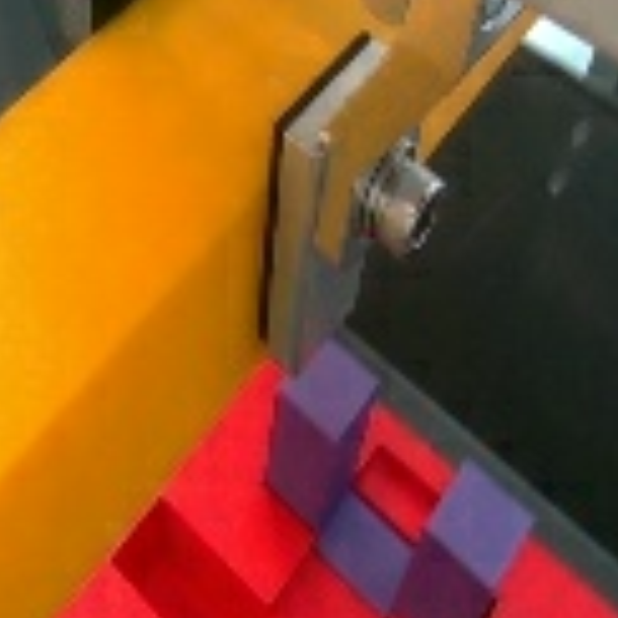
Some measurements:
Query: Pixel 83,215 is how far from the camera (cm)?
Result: roughly 11.1 centimeters
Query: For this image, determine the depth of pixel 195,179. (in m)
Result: roughly 0.116 meters
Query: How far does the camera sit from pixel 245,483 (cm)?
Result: roughly 36.2 centimeters
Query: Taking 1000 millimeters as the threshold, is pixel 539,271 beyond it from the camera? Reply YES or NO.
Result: NO
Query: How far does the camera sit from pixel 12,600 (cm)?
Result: roughly 10.2 centimeters
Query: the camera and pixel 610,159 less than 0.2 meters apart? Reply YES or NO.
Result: NO
